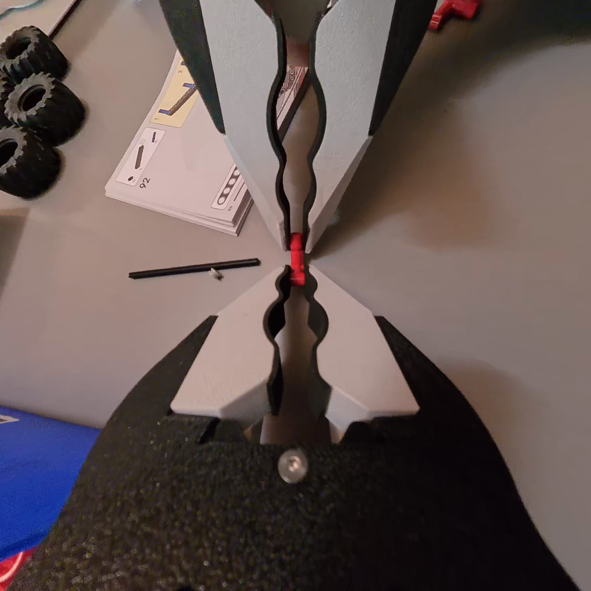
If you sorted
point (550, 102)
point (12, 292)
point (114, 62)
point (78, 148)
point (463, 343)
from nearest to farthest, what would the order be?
point (463, 343), point (550, 102), point (12, 292), point (78, 148), point (114, 62)

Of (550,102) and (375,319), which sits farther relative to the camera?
(550,102)

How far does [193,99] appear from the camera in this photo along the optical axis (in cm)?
20.6

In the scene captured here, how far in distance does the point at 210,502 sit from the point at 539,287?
0.168m

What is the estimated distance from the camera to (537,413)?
0.378 ft

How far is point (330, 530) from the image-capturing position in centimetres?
4.2

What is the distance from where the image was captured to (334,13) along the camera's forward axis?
8.2 cm

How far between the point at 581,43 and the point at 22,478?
35.6 centimetres

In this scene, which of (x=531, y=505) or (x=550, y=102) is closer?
(x=531, y=505)

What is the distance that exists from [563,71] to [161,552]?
280 millimetres

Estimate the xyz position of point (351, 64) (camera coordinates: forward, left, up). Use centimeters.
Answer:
(8.9, -2.0, 8.3)

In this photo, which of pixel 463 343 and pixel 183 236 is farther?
pixel 183 236

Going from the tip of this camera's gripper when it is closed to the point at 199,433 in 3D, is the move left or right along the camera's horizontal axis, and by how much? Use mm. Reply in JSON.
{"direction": "left", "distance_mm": 23}

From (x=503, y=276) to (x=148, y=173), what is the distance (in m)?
0.252

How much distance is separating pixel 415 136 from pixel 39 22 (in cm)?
44.1

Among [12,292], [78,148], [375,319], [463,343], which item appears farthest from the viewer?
[78,148]

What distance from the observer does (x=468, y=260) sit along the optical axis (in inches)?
5.39

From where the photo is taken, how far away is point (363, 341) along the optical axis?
85mm

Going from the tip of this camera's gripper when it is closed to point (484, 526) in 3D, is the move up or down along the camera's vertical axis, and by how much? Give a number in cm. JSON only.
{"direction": "down", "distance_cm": 5.4}

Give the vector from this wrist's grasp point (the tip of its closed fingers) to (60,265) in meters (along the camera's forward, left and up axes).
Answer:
(0.041, 0.184, 0.009)

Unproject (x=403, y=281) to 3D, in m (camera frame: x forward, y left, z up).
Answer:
(0.141, -0.061, 0.008)

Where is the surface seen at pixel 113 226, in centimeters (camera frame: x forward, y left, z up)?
(19.3, 14.2, 5.4)

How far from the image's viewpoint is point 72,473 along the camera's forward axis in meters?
0.095

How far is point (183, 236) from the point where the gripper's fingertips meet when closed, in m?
0.089

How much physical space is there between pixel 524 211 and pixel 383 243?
3.02 inches

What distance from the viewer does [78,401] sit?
16.2cm

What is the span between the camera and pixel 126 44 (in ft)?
0.810
